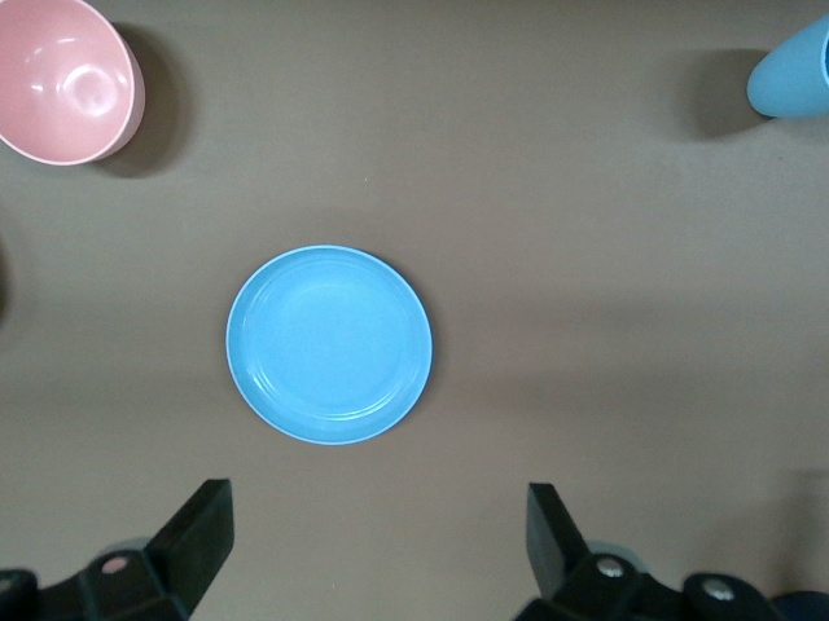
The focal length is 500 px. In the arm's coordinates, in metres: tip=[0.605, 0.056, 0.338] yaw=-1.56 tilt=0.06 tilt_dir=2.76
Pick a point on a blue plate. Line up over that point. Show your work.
Blue plate: pixel (329, 335)
Where the gripper would land: (410, 316)
Error right in the image: about -0.082 m
Error up in the image: about -0.020 m
Image right, in the arm's axes = (cos(yaw), sin(yaw)) = (cos(-1.56), sin(-1.56)) = (0.011, -1.000)
Image up, in the arm's axes = (-sin(yaw), cos(yaw)) = (1.000, 0.011)
Move = error right * image right + error up * image up = -0.082 * (0.011, -1.000) + (-0.020) * (1.000, 0.011) = (-0.021, 0.082) m
New position = tip + move = (0.605, 0.056) + (-0.021, 0.082) = (0.584, 0.138) m
Length of the move = sqrt((-0.021)^2 + 0.082^2) = 0.085 m
Lined up to begin with (within 0.02 m)? 0.085 >= 0.02, so no
